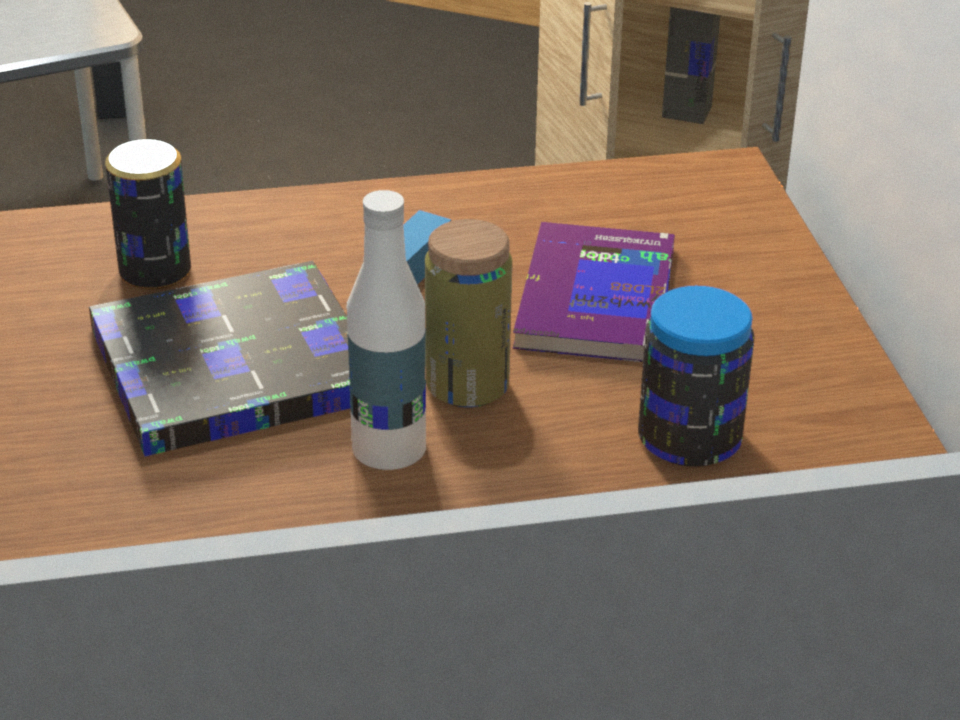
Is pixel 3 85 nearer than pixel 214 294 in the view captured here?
No

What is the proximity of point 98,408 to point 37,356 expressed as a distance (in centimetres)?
9.7

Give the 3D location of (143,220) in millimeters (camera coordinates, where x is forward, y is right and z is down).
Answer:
(1643, -296, -123)

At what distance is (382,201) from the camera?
1374mm

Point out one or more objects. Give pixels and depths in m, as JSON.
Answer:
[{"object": "box", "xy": [226, 356], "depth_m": 1.566}]

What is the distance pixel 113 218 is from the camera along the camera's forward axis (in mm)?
1662

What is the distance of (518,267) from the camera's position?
1.727 m

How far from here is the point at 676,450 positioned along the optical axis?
148.0 cm

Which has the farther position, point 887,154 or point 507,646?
point 887,154

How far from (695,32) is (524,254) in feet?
4.717

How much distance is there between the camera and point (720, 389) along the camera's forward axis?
1444 millimetres

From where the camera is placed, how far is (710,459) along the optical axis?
1484 millimetres

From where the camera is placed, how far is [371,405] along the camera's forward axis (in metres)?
1.452

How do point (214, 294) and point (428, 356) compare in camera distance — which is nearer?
point (428, 356)

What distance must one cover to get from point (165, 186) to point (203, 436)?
25.3cm

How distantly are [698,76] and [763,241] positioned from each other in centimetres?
140.3

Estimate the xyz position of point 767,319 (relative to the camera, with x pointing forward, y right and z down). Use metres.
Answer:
(1.663, 0.256, -0.036)

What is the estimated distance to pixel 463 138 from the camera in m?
3.696
